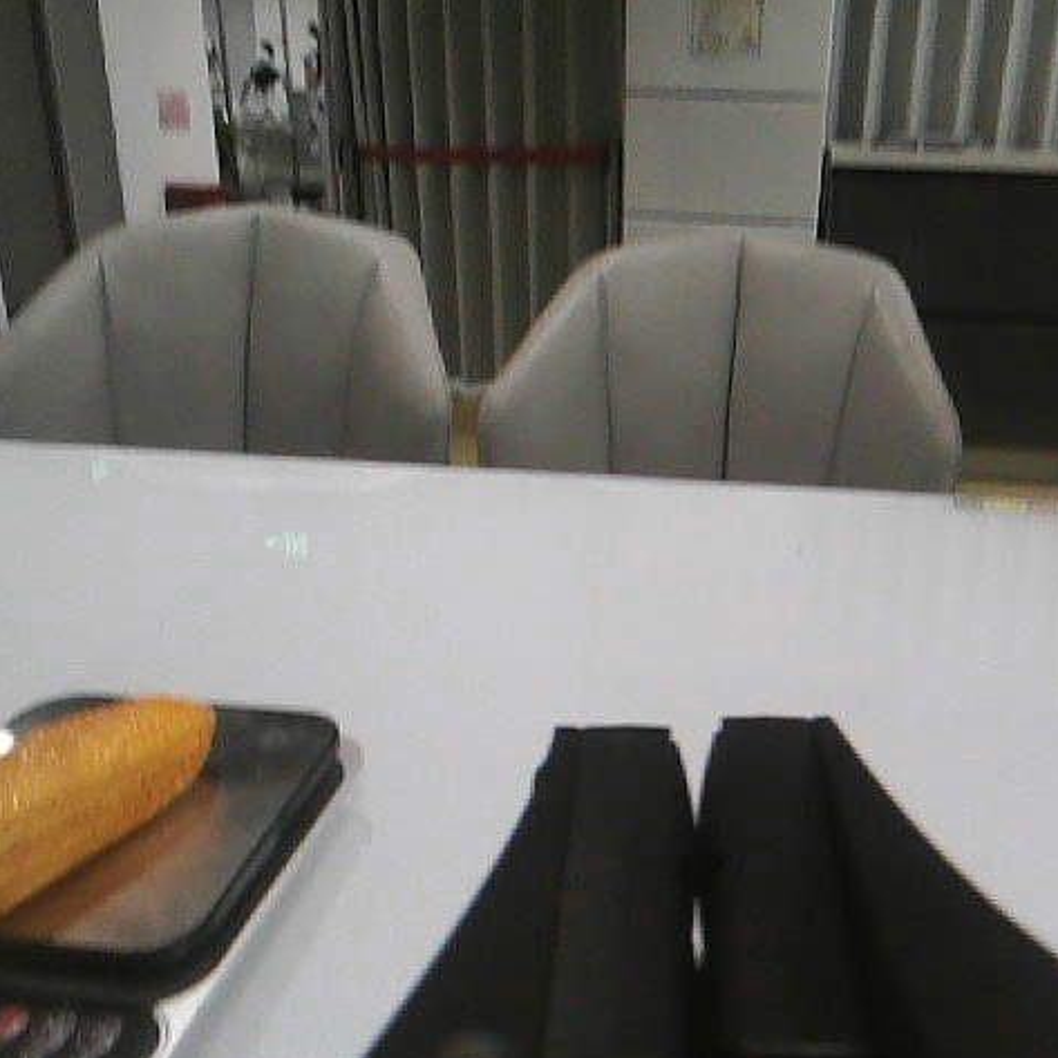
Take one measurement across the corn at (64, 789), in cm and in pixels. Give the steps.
True size ≈ 4.6 cm
Edge pixels: (29, 735), (102, 848)
Apparent size = √((102 − 29)² + (848 − 735)²) = 135 px
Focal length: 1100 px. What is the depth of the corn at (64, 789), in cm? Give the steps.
Depth = focal length × true size ÷ apparent size = 1100 × 4.6 ÷ 135 = 37.5 cm
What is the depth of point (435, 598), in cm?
67.0
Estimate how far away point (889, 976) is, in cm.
7.6
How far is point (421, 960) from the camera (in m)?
0.383
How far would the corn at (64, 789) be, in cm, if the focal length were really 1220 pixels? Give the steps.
Depth = focal length × true size ÷ apparent size = 1220 × 4.6 ÷ 135 = 41.6 cm
